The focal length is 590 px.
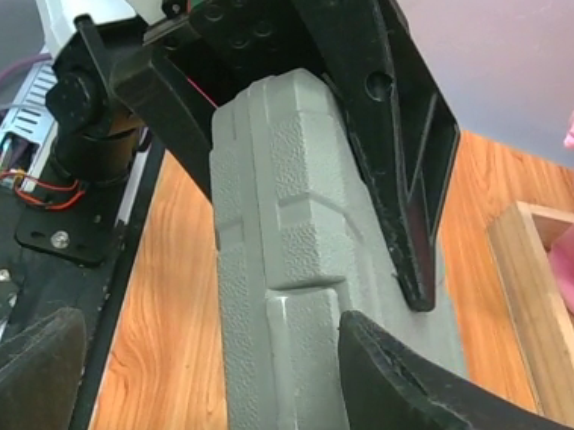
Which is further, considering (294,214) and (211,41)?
(211,41)

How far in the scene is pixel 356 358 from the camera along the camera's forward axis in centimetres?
12.6

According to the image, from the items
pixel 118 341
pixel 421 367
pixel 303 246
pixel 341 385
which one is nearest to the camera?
pixel 421 367

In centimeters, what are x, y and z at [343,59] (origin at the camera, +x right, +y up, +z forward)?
(1.7, 4.9, 19.0)

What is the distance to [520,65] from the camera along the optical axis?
29.97 inches

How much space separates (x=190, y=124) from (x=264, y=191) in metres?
0.048

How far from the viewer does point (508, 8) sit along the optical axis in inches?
27.90

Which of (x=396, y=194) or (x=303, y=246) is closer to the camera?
(x=303, y=246)

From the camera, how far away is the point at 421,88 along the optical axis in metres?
0.224

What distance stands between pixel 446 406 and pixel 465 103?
76.8cm

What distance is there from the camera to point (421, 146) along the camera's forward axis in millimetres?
220

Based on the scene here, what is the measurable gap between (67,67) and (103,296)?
0.169m

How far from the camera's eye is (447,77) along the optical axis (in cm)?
77.8

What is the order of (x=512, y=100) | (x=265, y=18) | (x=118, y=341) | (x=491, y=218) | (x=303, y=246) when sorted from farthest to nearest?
(x=512, y=100) > (x=491, y=218) > (x=118, y=341) > (x=265, y=18) > (x=303, y=246)

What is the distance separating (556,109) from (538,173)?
0.311ft

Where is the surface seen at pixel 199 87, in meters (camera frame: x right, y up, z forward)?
(-0.032, 0.047, 0.216)

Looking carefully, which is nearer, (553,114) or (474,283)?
(474,283)

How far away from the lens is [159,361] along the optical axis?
0.425m

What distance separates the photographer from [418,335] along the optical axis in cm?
20.8

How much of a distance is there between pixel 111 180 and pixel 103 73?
0.414 ft

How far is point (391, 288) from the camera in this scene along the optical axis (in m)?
0.197

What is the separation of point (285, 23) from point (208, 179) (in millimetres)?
65

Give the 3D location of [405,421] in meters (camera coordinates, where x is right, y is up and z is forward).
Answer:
(0.018, -0.032, 0.092)
